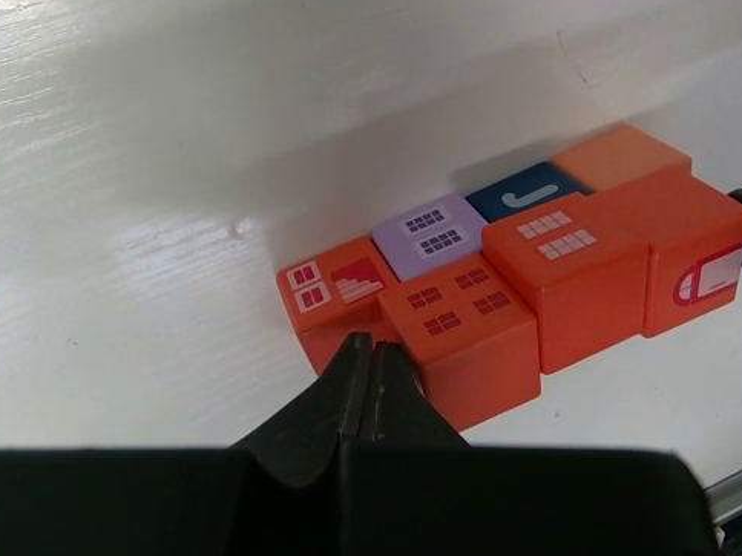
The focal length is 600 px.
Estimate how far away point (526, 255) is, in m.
0.143
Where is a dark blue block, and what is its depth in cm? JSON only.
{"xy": [538, 184], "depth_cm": 17.8}
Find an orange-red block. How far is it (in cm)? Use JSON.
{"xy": [695, 227], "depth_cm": 14.3}
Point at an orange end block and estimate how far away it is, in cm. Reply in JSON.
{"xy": [330, 293], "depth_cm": 16.2}
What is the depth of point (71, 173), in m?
0.141
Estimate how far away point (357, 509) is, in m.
0.032
